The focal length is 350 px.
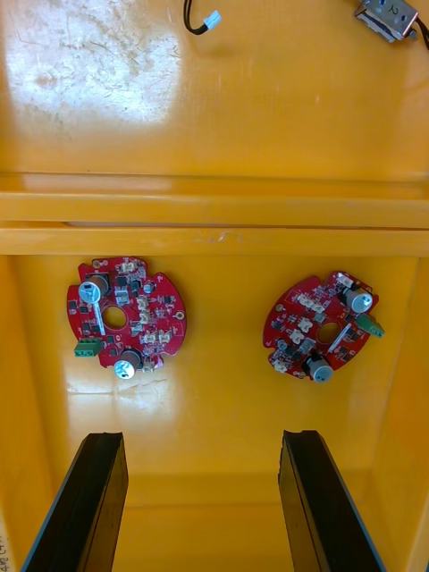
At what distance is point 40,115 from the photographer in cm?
22.1

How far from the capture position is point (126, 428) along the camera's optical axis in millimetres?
306

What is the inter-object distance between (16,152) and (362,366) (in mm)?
306

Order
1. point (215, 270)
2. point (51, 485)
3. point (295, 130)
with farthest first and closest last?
1. point (51, 485)
2. point (215, 270)
3. point (295, 130)

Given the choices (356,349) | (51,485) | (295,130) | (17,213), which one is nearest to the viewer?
(17,213)

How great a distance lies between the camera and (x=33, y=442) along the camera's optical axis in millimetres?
289

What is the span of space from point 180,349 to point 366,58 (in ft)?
0.777

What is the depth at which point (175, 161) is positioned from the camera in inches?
9.18

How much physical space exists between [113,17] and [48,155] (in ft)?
0.300

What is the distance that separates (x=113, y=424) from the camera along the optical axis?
30.4cm

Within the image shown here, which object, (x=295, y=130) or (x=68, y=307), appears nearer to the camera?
(x=295, y=130)

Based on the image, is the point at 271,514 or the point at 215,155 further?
the point at 271,514

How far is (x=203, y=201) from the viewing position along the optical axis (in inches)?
7.08

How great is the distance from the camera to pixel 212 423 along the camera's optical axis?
1.004 feet

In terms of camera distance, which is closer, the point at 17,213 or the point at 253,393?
the point at 17,213

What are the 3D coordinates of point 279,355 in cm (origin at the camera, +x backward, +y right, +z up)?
(-27.1, 5.6, -6.0)

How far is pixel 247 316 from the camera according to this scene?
0.271m

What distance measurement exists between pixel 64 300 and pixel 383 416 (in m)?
0.289

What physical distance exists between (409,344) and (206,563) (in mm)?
252

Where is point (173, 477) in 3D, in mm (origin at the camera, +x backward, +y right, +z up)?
(-326, -30, -188)

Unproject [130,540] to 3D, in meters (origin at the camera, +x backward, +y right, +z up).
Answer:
(-0.314, -0.068, -0.238)

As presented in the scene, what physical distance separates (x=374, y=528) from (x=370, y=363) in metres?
0.172

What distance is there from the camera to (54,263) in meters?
0.253
